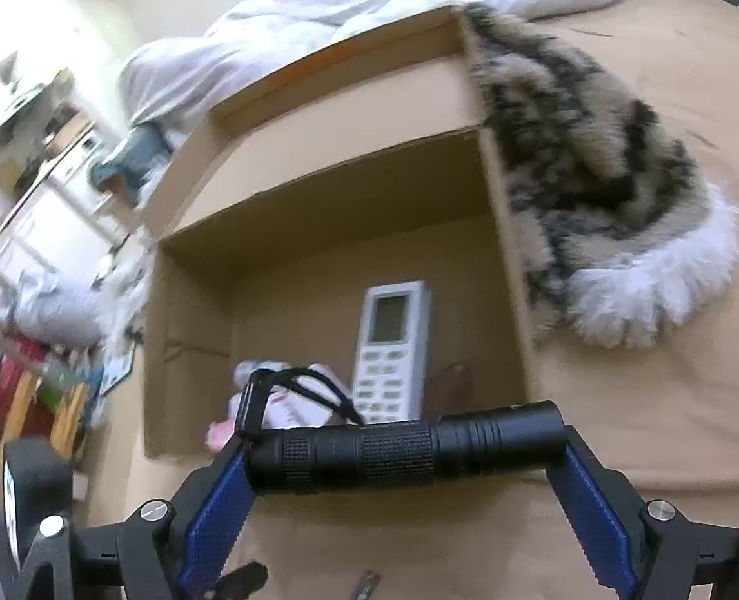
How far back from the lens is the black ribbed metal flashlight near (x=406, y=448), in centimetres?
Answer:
9.8
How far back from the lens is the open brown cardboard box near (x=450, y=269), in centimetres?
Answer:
29.3
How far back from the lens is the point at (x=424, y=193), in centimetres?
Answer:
26.6
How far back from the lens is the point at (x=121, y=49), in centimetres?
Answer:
244.3
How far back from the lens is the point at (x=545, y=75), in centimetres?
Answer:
24.4
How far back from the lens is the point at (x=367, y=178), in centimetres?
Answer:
24.7
